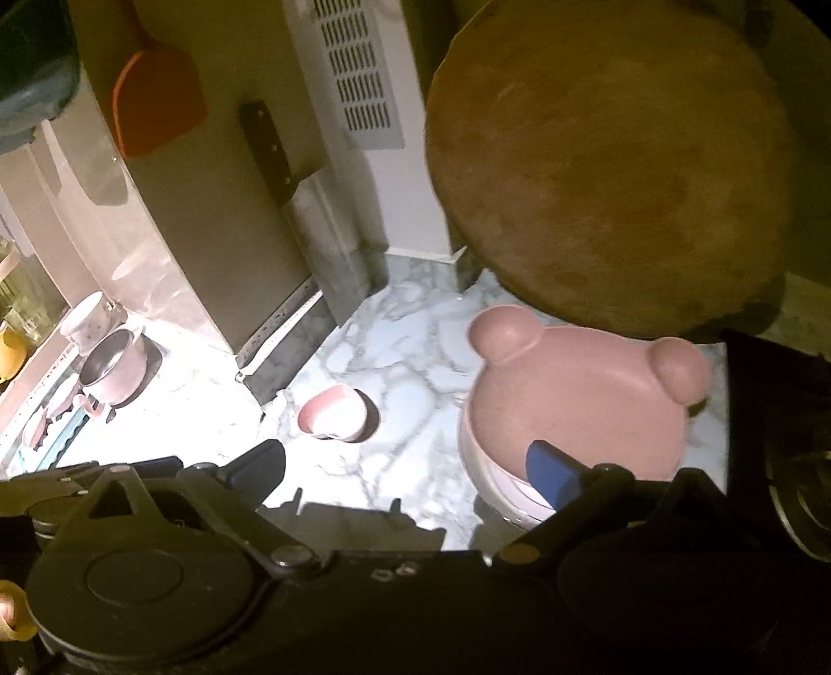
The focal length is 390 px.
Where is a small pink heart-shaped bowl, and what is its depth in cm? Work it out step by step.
Location: (338, 413)
Edges: (329, 438), (336, 384)
Size in pixels = √((336 − 329)² + (438 − 384)²) = 54 px
Physical size ≈ 5.8 cm
Depth = focal length × physical size / size in pixels = 390 × 5.8 / 54 = 41.9 cm
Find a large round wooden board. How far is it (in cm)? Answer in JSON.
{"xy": [608, 172], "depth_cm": 27.0}
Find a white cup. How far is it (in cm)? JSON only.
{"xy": [86, 317], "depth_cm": 47.8}
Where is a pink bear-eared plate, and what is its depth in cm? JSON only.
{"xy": [577, 405], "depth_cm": 32.1}
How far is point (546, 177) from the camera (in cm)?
30.7
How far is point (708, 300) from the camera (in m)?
0.297
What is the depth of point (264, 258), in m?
0.395
